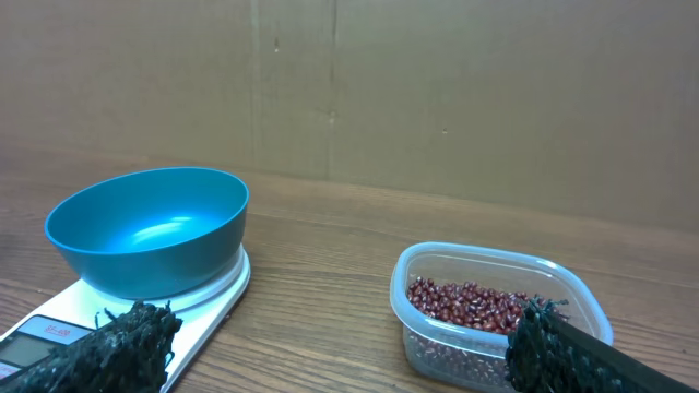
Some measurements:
fingertips—the white scale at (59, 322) distance?
(A) 6 inches (B) 13 inches (C) 27 inches (D) 58 inches
B
Where is the blue bowl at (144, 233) left-right relative to the gripper fingers, and how far?
(A) right 9 inches (B) left 9 inches
B
How far in front of the end effector tip, along its axis, is the blue bowl?
(A) 16 inches (B) 10 inches
B
